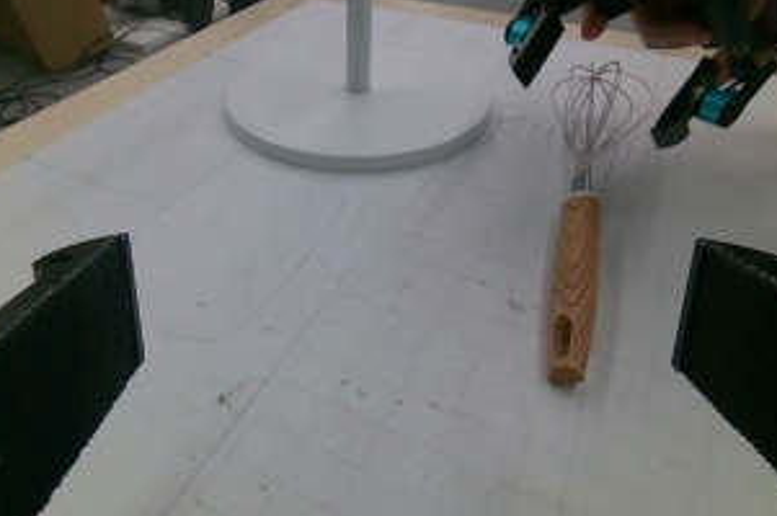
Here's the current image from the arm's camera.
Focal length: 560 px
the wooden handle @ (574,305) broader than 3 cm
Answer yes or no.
no
